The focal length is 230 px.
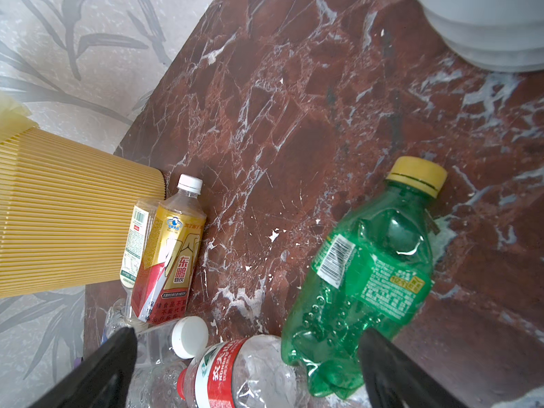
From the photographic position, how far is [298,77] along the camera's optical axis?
0.26m

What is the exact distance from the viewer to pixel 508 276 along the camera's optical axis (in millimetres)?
151

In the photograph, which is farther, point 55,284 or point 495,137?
point 55,284

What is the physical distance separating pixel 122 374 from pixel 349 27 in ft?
0.95

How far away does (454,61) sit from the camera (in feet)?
0.59

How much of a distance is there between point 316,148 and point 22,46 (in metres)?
0.56

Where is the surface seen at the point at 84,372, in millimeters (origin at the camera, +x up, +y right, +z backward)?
(-47, -56, -63)

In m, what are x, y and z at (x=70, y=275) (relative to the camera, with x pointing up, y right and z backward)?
(-0.097, -0.291, -0.302)

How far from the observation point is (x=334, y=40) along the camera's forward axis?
238 millimetres

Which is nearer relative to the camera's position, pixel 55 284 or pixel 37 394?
pixel 55 284

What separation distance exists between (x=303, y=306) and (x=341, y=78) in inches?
7.61

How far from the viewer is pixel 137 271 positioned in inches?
12.75

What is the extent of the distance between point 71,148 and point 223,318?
302 mm

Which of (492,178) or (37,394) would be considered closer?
(492,178)

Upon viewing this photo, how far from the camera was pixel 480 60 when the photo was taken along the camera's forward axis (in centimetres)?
15.6

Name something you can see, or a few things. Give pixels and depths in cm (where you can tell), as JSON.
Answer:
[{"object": "green bottle", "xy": [365, 269], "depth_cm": 16.5}, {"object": "red-labelled clear bottle", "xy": [243, 372]}]

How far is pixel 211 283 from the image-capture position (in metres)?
0.30

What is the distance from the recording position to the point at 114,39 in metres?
0.41
